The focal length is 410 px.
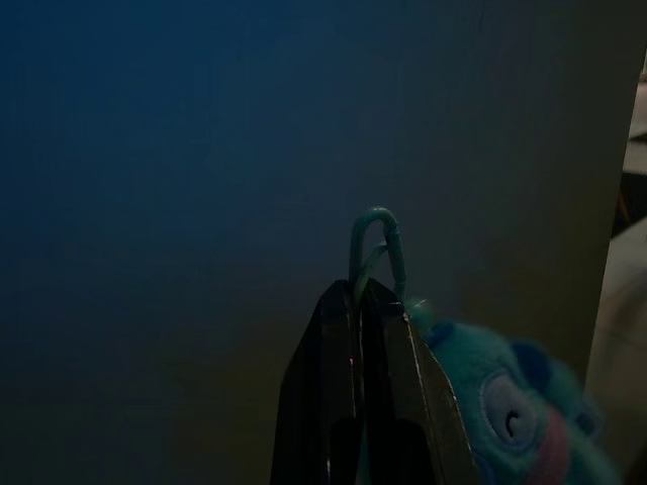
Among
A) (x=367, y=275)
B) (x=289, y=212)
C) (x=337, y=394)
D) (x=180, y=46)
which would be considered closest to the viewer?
(x=337, y=394)

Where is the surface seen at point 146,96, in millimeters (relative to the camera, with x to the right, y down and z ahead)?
(-85, -70, 190)

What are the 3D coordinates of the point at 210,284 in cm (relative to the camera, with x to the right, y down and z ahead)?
(-6.7, 2.3, 23.9)

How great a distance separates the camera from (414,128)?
0.284m

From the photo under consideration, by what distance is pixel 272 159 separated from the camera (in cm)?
23.5

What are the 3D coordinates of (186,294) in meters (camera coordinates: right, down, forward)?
(-0.080, 0.029, 0.233)

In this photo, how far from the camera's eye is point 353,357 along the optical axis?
0.260 ft

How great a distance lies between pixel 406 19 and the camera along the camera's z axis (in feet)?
0.826

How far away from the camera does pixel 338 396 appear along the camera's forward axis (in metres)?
0.069

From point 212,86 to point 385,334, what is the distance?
0.172 metres

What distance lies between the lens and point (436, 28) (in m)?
0.266

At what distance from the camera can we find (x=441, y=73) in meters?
0.281

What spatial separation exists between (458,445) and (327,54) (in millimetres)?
220

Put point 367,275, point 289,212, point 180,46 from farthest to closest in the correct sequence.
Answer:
point 289,212, point 180,46, point 367,275

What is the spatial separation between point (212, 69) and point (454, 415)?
0.636 feet

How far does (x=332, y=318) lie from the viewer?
8.7cm

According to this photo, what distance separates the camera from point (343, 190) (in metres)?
0.268

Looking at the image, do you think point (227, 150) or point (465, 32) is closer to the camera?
point (227, 150)

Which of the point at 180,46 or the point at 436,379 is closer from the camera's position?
the point at 436,379

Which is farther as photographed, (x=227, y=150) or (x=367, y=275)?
(x=227, y=150)

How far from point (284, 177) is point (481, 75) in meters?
0.176

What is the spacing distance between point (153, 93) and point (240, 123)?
4.5cm

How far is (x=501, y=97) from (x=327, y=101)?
0.165 m
